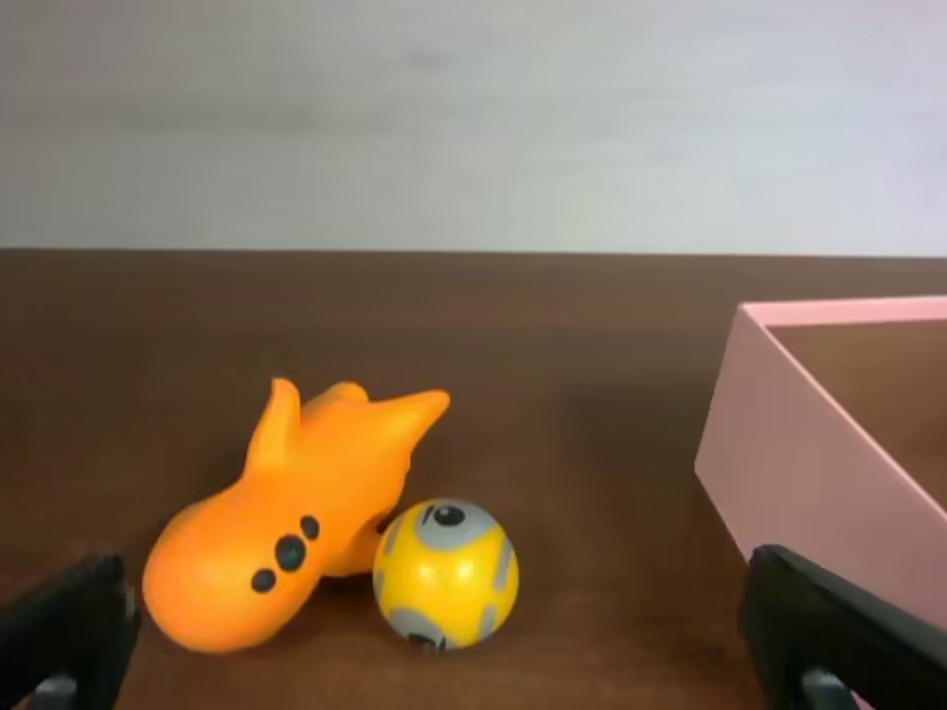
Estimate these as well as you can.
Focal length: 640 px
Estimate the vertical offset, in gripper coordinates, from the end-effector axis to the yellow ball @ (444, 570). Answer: The gripper should go 0.101 meters down.
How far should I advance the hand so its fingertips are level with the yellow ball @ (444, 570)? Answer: About 0.105 meters.
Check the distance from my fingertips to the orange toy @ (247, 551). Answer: I estimate 0.165 meters.
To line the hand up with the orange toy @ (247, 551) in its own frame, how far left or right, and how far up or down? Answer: Move the gripper 0.073 meters left and 0.098 meters down.
